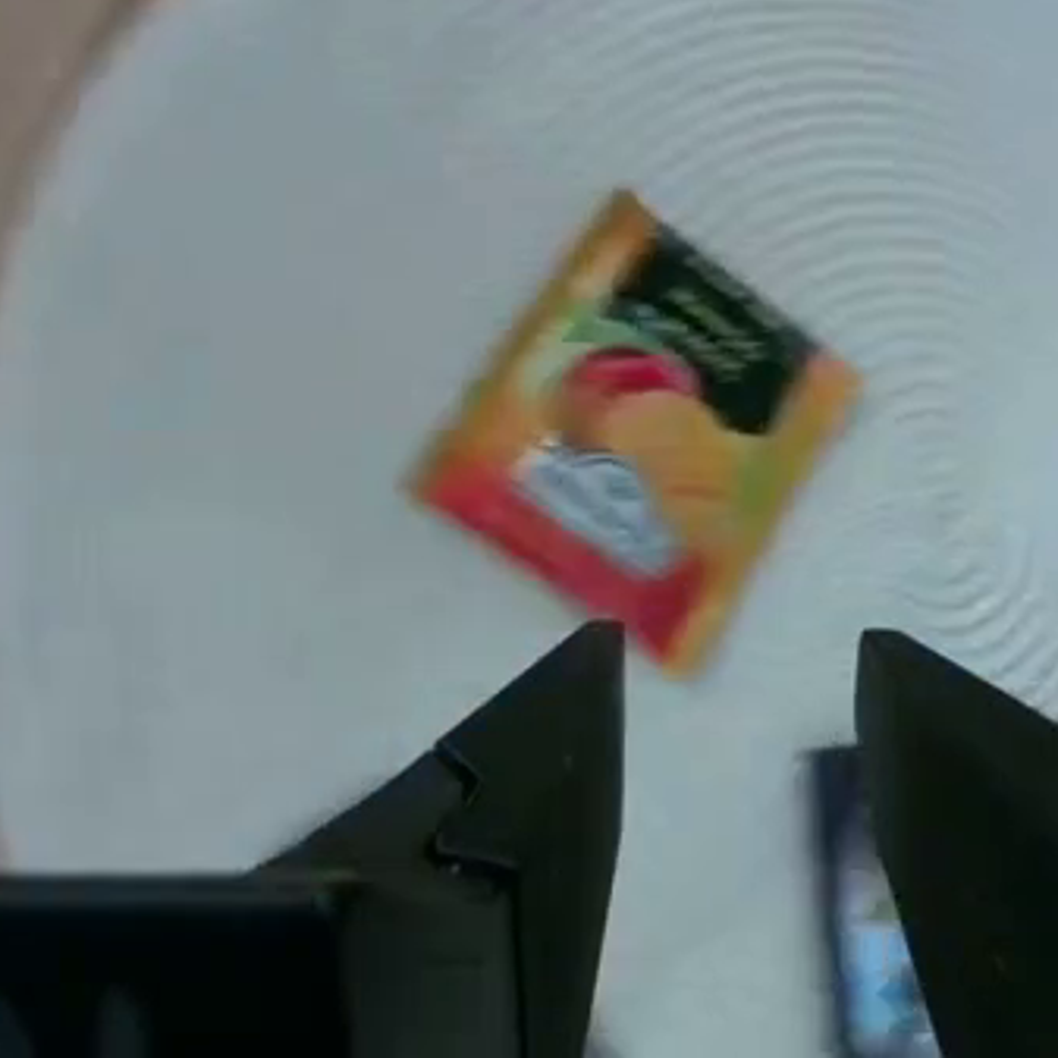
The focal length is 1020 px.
the orange sachet at pixel <638, 434>, width
(1) 6.7 cm
(2) 14.4 cm
1
What is the depth value of the orange sachet at pixel <638, 434>?
(1) 7.9 cm
(2) 12.8 cm
(3) 33.2 cm
(4) 20.6 cm
4
